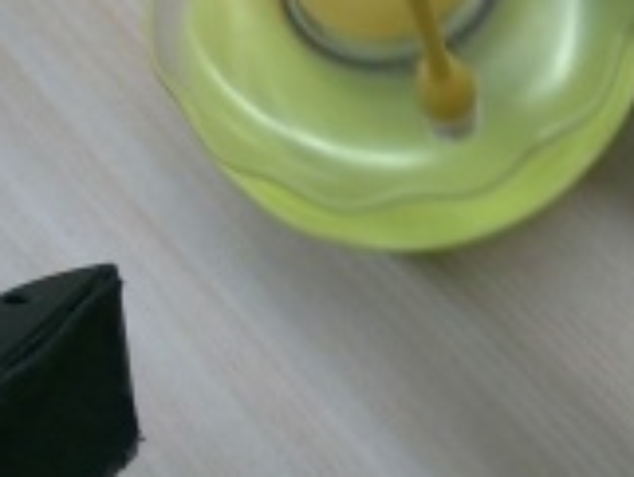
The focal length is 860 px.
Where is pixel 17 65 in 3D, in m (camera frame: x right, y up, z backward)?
(-0.070, 0.041, -0.217)

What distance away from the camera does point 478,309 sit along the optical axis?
6.93 inches

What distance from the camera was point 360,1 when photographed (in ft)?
0.461

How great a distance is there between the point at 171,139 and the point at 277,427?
0.070 m

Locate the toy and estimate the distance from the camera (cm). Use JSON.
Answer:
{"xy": [403, 9], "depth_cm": 13.8}

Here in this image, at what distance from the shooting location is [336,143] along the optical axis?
0.466 feet

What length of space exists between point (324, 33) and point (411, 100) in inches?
0.71

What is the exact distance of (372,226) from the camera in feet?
0.477

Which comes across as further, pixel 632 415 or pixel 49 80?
pixel 49 80

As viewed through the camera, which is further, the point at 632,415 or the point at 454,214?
the point at 632,415

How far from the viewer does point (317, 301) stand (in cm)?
18.5

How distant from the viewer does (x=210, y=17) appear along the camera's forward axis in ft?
0.485

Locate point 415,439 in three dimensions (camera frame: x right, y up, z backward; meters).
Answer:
(0.020, -0.041, -0.173)

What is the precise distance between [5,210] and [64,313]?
0.131 m

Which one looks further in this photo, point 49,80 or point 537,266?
point 49,80

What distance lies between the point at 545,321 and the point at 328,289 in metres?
0.046

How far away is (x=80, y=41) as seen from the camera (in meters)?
0.214

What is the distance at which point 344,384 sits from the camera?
0.180 meters
